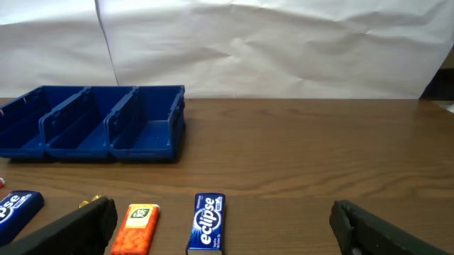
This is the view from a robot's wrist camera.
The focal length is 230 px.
Input: Of left or right, which half of the picture lacks the orange box at pixel [135, 236]?
A) right B) left
Output: A
Input: Sliding the orange box at pixel [135, 236] straight sideways out of the frame, which way is the shorter trip, right or left?
A) left B) right
Output: A
